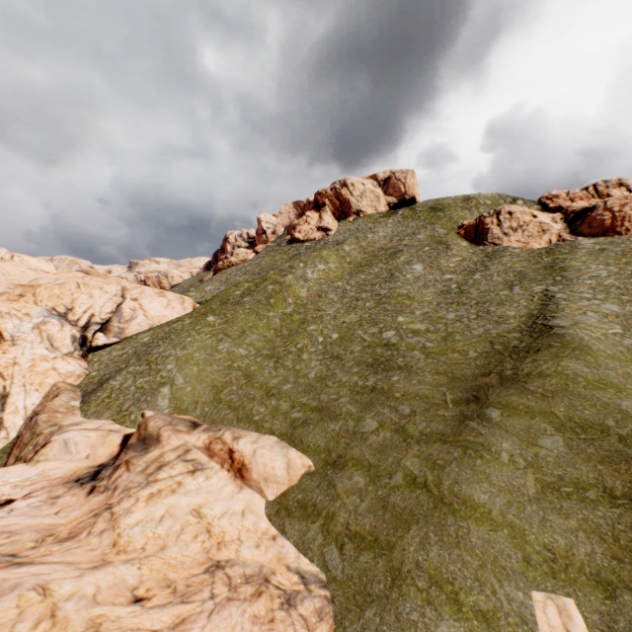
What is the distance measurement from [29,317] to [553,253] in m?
57.4

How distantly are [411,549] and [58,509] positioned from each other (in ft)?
47.8

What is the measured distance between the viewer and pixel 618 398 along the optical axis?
15086mm

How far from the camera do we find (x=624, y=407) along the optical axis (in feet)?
47.9

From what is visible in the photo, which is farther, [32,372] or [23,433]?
[32,372]

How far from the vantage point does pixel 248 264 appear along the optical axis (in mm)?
73250

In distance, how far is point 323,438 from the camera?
61.2 feet

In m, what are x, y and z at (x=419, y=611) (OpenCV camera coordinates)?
(3.05, 8.75, 9.34)

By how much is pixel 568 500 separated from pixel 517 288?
24277 millimetres

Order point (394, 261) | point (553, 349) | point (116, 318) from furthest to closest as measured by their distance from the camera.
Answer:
1. point (394, 261)
2. point (116, 318)
3. point (553, 349)

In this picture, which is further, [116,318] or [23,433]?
[116,318]

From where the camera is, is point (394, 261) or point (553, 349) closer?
point (553, 349)

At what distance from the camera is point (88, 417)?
2362 centimetres

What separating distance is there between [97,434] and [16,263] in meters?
30.6

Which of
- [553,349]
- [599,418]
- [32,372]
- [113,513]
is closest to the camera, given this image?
[113,513]

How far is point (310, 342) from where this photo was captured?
32.5 meters

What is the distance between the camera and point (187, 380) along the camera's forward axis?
2658 centimetres

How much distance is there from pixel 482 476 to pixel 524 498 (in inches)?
60.3

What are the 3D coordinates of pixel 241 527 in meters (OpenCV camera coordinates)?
(-3.04, 8.64, 12.88)

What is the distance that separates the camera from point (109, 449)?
781 inches

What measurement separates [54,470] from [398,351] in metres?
24.1

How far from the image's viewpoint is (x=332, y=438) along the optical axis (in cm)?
1844

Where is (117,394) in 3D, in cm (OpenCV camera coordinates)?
(-1597, 630, 2536)
